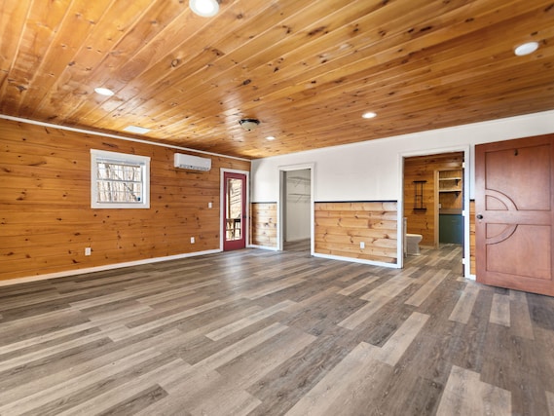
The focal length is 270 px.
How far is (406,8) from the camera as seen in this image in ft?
5.61

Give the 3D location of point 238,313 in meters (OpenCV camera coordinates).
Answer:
(-0.41, 1.08, 2.77)

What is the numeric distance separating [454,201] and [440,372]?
25.3 ft

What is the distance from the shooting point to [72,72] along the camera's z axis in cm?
244

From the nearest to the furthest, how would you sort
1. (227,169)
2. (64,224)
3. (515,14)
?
(515,14), (64,224), (227,169)

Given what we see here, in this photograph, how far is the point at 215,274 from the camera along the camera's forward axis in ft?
14.2

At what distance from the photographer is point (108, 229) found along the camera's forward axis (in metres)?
4.60

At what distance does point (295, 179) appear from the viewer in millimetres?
8858

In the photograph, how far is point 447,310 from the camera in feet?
9.78

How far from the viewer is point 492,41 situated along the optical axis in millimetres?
2080

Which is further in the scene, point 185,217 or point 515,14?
point 185,217

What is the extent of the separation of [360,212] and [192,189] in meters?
3.57

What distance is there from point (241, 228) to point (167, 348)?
5.07 metres

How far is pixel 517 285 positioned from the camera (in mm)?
3706

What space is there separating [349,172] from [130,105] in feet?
13.1

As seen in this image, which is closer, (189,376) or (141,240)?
(189,376)

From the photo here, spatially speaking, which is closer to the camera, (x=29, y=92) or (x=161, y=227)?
(x=29, y=92)

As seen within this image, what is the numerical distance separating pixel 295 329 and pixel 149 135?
4123mm

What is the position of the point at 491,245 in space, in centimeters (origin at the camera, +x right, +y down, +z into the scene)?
(297, 51, 391)

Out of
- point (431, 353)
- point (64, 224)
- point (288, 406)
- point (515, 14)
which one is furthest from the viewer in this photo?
point (64, 224)

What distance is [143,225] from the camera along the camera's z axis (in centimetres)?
506

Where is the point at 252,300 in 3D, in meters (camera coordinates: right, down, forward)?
(-0.29, 1.08, 3.14)

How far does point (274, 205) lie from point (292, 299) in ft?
12.5
